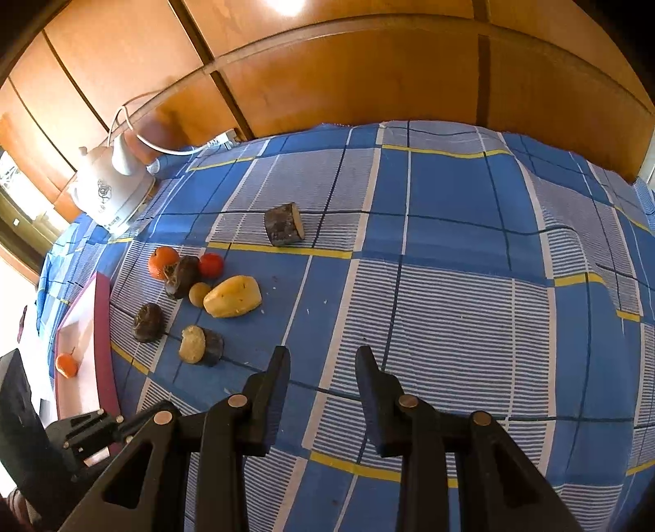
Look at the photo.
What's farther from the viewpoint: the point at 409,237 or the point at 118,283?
The point at 118,283.

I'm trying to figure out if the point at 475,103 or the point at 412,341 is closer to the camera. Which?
The point at 412,341.

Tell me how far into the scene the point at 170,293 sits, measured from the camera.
About 213 mm.

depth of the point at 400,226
About 207 mm.

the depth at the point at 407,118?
About 293 mm.

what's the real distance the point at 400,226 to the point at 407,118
About 218 mm.

